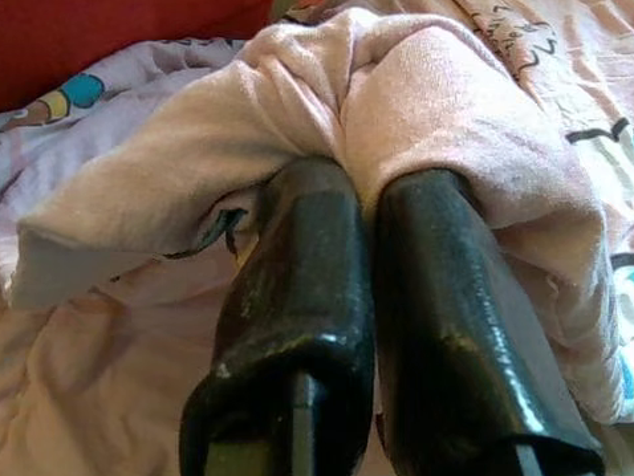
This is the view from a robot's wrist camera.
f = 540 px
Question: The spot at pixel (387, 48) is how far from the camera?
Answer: ~9.5 cm

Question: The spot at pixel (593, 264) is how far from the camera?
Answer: ~9.9 cm

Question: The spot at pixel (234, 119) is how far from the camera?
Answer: ~9.5 cm

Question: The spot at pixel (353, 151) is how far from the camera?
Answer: ~9.1 cm

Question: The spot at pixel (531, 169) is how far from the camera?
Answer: ~8.3 cm

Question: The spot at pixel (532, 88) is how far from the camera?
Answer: ~50.8 cm

